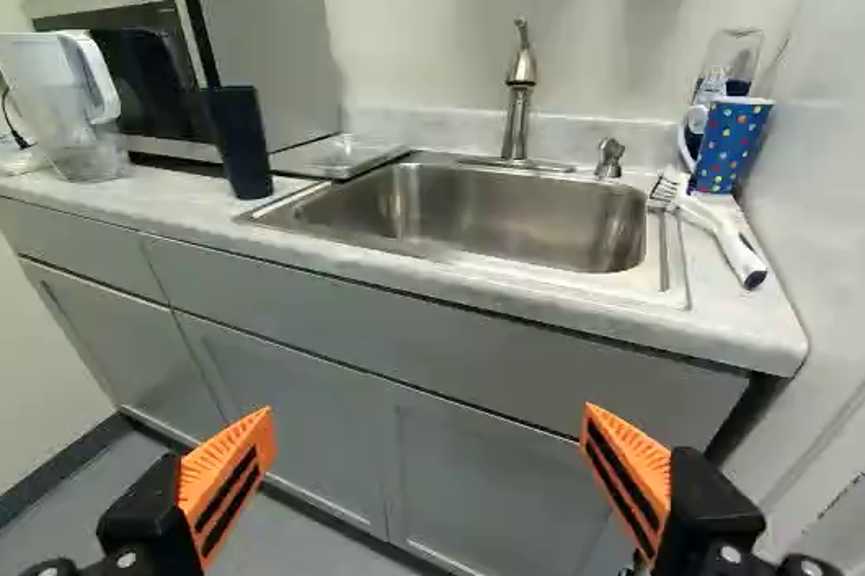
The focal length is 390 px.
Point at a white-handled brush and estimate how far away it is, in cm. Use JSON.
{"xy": [668, 191], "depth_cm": 56.4}
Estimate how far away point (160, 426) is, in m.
1.12
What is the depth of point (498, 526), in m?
0.69
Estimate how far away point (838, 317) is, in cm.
30.3
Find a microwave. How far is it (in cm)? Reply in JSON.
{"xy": [175, 35], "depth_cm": 65.0}
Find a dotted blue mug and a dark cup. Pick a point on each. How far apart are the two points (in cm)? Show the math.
Dotted blue mug: pixel (738, 121), depth ≈ 58.4 cm
Dark cup: pixel (234, 108), depth ≈ 58.1 cm
Offset in the image plane ≈ 76.6 cm
Depth offset = 58.4 - 58.1 = 0.3 cm
Distance = √(offset in the image plane² + depth offset²) = √(76.6² + 0.3²) = 76.6 cm
